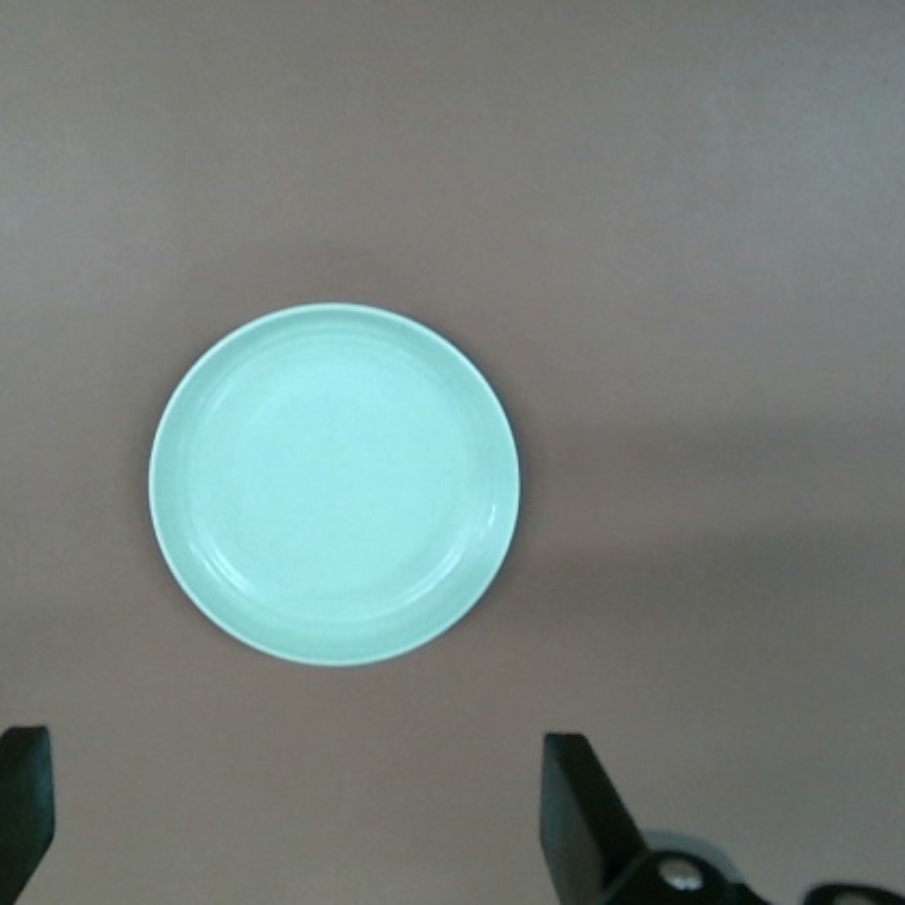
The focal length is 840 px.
[request] How far must the fingertips go to be at the blue plate seen at (333, 476)?
a: 307 mm b: 454 mm
[reply] a
